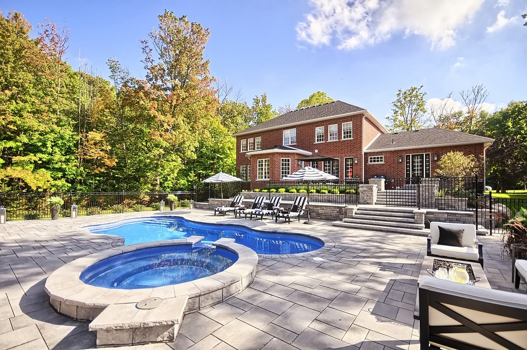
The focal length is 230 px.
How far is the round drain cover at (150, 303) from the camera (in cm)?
298.4
